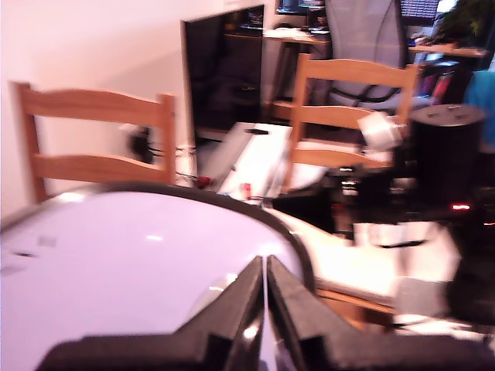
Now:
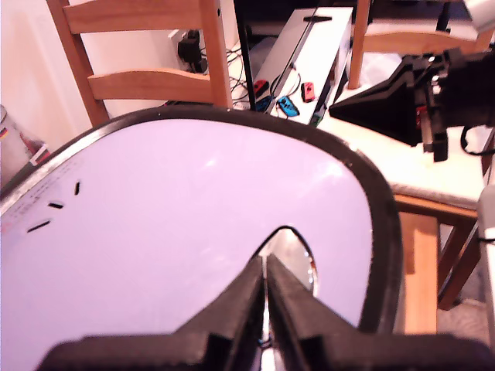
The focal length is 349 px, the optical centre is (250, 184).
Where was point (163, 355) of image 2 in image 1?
on the gripper
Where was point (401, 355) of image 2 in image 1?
on the gripper
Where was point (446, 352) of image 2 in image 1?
on the gripper
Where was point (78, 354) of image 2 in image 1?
on the gripper
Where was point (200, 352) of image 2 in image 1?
on the gripper
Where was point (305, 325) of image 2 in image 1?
on the gripper
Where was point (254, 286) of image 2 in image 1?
on the gripper
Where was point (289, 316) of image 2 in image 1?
on the gripper
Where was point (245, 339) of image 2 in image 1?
on the gripper
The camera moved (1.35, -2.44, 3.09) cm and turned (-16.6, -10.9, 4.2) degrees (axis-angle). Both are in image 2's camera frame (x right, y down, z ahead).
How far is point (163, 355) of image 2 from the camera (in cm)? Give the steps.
In image 1: it moves with the camera, so can't triangulate
Estimated depth ≈ 5.5 cm
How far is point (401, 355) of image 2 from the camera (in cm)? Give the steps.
In image 1: it moves with the camera, so can't triangulate
Estimated depth ≈ 5.3 cm
